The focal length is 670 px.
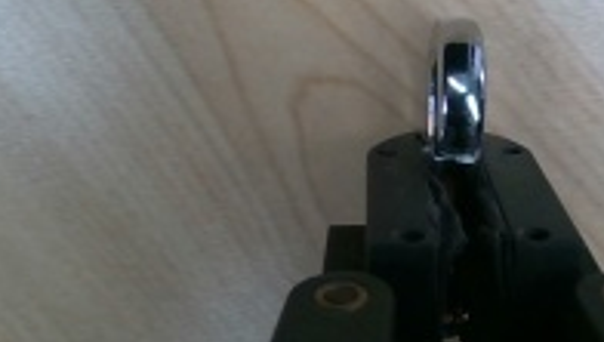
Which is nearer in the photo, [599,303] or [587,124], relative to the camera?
[599,303]

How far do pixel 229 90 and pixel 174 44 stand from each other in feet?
0.037

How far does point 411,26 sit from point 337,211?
0.032m

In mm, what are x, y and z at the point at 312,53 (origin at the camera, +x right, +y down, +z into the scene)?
(2, -18, 106)

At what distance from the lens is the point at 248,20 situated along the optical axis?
10.6 centimetres

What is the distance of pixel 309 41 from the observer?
0.105 meters

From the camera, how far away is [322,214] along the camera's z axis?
0.367ft

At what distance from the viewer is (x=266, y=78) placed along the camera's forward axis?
10.8 centimetres

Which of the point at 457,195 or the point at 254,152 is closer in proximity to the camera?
the point at 457,195

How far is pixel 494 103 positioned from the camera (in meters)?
0.103

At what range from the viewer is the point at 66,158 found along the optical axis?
11.5 centimetres

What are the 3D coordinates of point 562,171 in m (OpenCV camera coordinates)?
(0.042, 0.000, 0.105)

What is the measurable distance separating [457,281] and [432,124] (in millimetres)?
22

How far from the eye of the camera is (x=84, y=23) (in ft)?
0.360

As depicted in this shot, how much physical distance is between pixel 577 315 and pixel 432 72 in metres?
0.035

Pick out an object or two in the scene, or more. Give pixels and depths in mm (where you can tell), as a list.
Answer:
- shiny silver metal ring (454, 97)
- wooden table (44, 13): 110 mm

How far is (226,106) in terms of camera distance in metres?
0.110
